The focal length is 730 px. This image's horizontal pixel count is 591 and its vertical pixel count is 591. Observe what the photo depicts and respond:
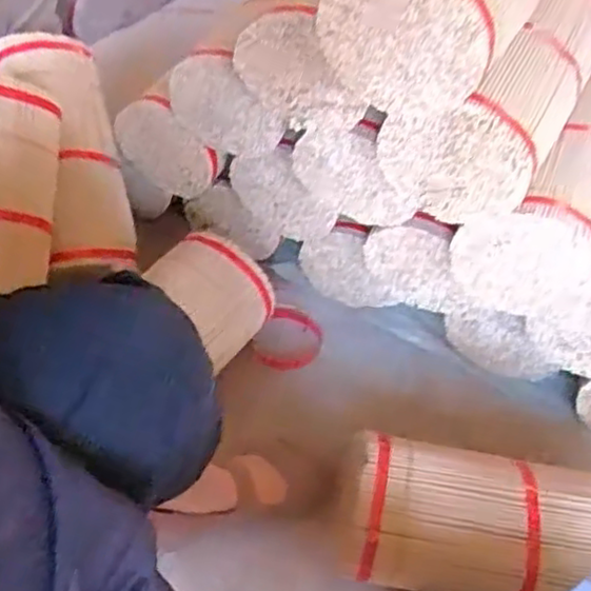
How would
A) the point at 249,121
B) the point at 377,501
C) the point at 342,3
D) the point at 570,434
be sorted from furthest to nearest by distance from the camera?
the point at 570,434 → the point at 249,121 → the point at 377,501 → the point at 342,3

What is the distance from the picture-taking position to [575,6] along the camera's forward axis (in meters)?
0.781

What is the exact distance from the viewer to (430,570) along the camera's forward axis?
678 mm

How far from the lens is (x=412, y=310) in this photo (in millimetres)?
970

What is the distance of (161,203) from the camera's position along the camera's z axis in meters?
1.013

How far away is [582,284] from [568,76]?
20.6 cm

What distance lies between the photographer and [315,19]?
0.663 metres

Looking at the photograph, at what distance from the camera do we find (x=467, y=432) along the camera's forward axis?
96.3 cm

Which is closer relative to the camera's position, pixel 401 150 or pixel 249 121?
pixel 401 150

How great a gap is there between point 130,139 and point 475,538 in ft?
2.086

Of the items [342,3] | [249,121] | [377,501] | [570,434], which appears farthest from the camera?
[570,434]

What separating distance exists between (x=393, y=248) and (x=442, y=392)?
0.763 ft

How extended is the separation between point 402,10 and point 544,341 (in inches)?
17.45

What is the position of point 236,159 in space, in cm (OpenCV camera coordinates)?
(-7.4, -16.6, 89.6)

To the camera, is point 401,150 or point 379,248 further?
point 379,248

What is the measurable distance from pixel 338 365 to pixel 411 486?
0.333m

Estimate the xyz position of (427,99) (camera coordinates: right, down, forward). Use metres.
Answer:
(0.109, -0.165, 0.642)

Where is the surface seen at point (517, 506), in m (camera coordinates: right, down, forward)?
(0.203, 0.195, 0.691)

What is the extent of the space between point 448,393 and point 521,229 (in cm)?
32.3

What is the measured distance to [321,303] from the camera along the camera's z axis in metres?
1.023

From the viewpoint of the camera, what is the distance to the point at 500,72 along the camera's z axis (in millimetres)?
695

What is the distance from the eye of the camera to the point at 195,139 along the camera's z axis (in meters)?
0.904

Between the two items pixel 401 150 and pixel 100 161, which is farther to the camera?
pixel 100 161
